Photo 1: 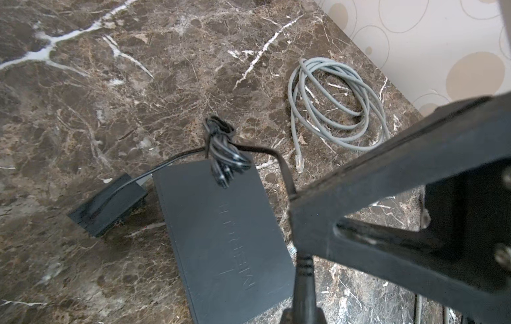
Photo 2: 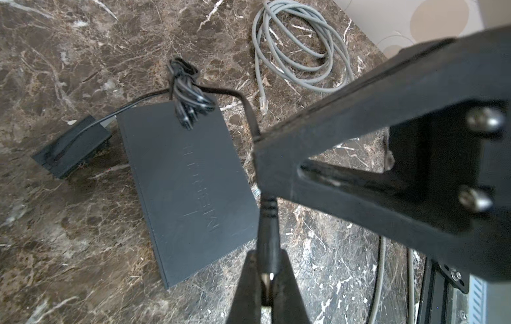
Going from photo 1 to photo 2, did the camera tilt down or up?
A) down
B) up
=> A
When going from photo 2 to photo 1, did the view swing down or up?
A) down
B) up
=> B
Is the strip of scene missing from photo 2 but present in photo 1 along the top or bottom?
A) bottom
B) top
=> B
